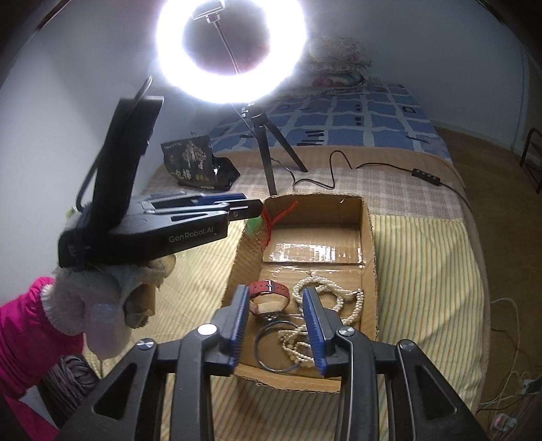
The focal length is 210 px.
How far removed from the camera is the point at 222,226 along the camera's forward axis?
0.470ft

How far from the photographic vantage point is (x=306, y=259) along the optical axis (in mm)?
317

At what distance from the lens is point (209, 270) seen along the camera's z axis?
0.364 metres

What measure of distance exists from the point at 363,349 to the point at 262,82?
0.376 meters

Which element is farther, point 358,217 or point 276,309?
point 358,217

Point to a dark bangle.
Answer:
(274,349)

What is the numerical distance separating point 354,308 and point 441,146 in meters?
0.585

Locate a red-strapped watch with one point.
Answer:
[271, 292]

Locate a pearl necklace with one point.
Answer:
(325, 295)

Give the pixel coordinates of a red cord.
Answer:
(268, 221)

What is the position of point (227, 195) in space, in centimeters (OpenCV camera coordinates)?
(-4.6, -4.2, 20.8)

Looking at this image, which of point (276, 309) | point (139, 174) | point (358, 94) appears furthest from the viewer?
point (358, 94)

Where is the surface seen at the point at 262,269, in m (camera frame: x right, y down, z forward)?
(-0.015, 0.054, 0.329)

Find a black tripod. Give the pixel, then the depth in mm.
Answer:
[265,150], 396 mm

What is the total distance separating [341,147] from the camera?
0.499 metres

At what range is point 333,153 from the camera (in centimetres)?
48.9

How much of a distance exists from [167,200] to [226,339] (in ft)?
0.483

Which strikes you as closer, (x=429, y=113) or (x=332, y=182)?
(x=332, y=182)

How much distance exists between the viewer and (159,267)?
13.7 centimetres

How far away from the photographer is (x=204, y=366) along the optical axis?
60 mm

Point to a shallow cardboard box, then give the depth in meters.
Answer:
(368, 237), 0.265 meters

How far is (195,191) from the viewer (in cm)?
54.8

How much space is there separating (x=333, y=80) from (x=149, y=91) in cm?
85.3
